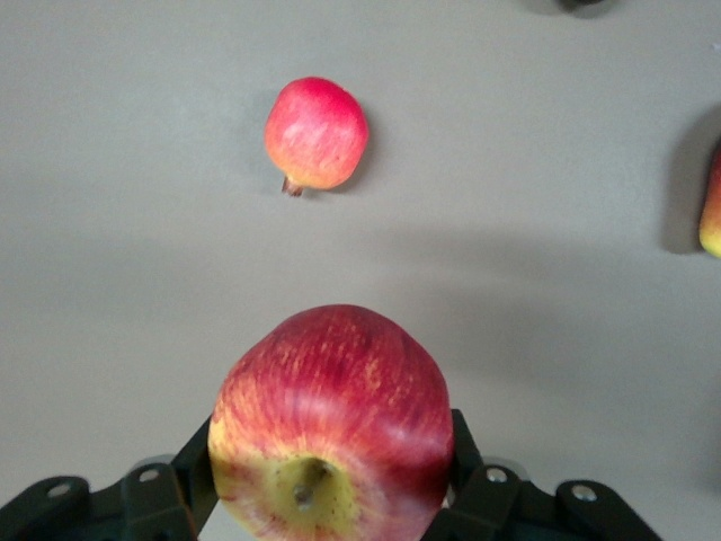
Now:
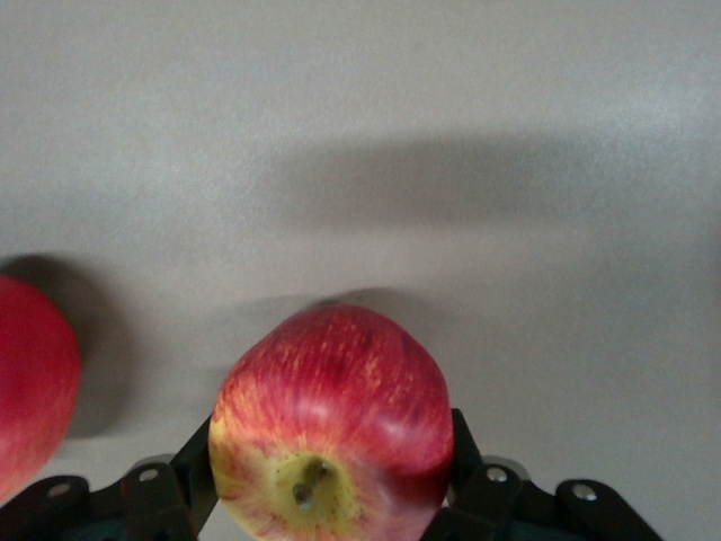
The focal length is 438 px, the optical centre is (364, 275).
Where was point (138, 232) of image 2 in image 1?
[394, 95]
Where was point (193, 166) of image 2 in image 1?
[429, 70]
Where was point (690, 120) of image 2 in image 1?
[655, 96]
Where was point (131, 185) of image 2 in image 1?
[398, 72]
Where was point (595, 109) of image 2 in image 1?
[614, 82]
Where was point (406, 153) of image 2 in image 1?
[525, 85]
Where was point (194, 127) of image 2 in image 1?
[434, 53]
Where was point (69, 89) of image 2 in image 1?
[384, 24]
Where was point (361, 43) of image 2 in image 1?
[518, 31]
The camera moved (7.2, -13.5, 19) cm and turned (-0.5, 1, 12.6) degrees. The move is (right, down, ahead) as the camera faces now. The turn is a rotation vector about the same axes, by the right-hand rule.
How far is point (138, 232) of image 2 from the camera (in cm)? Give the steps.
Match in image 1: (394, 95)
Lens distortion: small
Corrected for the turn = (394, 95) rotated by (0.5, -1, -12.6) degrees = (346, 89)
Disparity in x = 346 - 138 = 208 px
Pixels from centre = 346 - 364 = -18 px
Depth = (focal length × move right - pixels from centre × move ahead) / disparity = (438 × 7.2 - (-18) × 19) / 208 = (3153.6 - (-342)) / 208 = 3495.6 / 208 = 16.8 cm
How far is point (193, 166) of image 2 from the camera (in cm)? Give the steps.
Match in image 1: (429, 70)
Lens distortion: small
Corrected for the turn = (429, 70) rotated by (0.5, -1, -12.6) degrees = (375, 57)
Disparity in x = 375 - 193 = 182 px
Pixels from centre = 375 - 364 = 11 px
Depth = (focal length × move right - pixels from centre × move ahead) / disparity = (438 × 7.2 - 11 × 19) / 182 = (3153.6 - 209) / 182 = 2944.6 / 182 = 16.2 cm
